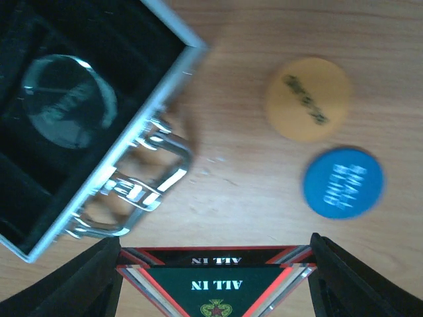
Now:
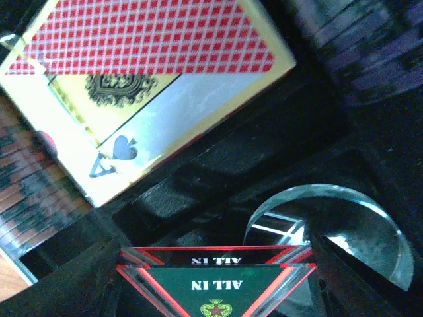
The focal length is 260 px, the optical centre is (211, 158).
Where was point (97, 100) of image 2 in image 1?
out of view
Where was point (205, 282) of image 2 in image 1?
moved
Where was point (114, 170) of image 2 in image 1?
out of view
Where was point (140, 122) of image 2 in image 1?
out of view
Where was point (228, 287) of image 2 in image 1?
moved
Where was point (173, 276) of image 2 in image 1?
moved
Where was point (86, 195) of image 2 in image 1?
out of view
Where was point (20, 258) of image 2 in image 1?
out of view
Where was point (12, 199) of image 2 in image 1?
out of view
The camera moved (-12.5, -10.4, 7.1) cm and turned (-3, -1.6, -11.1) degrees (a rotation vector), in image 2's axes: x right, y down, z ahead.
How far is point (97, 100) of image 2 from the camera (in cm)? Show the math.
In image 1: out of view, so can't triangulate
Depth by eye ≈ 8.8 cm
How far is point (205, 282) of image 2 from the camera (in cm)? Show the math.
In image 1: it moved, so can't triangulate
Depth by eye ≈ 7.9 cm
